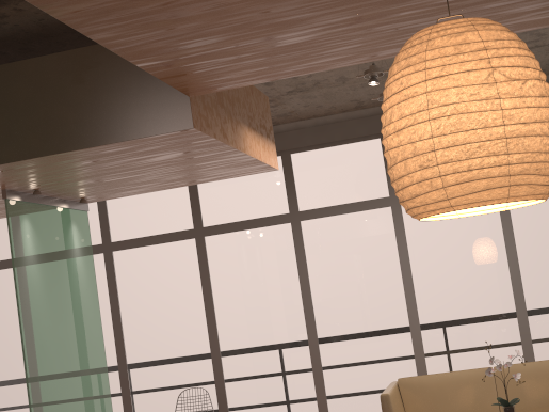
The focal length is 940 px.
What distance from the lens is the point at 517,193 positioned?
6.79ft

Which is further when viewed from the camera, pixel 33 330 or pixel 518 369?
pixel 518 369

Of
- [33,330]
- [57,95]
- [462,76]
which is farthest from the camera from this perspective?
[33,330]

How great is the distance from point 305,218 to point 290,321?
1.05 meters

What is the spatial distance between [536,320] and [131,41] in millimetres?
6076

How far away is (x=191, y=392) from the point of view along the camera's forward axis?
31.5ft

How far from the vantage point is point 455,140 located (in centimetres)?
206

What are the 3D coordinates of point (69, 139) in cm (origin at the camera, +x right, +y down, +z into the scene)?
(-115, -37, 530)

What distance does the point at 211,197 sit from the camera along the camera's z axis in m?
9.70

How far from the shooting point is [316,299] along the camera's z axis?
370 inches

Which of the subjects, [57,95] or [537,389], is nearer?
[57,95]

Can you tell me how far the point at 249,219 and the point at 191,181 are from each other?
8.05ft

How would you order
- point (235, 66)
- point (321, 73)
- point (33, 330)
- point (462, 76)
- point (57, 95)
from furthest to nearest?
1. point (321, 73)
2. point (33, 330)
3. point (57, 95)
4. point (235, 66)
5. point (462, 76)

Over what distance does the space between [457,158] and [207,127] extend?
347 cm

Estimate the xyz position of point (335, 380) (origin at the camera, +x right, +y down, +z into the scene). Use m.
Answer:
(0.60, 1.73, 9.29)

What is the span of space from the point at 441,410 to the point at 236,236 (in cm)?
289

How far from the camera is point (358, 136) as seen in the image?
9.37 metres

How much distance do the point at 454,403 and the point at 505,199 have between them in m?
6.03

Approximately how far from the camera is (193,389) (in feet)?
31.5

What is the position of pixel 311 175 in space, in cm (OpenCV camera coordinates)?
(38, -31, 949)

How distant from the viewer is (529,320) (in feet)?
29.3

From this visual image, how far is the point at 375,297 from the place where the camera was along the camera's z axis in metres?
9.26

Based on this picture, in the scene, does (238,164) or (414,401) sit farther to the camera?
(414,401)
